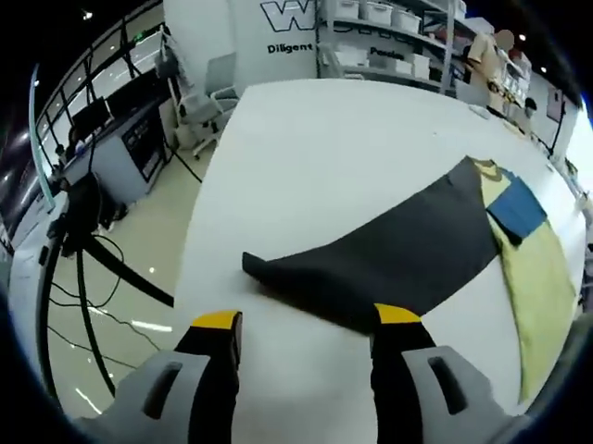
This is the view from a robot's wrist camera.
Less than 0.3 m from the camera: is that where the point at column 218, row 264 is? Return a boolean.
True
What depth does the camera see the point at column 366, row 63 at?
1.515 m
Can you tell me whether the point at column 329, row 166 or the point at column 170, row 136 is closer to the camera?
The point at column 329, row 166
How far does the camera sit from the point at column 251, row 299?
0.159 m
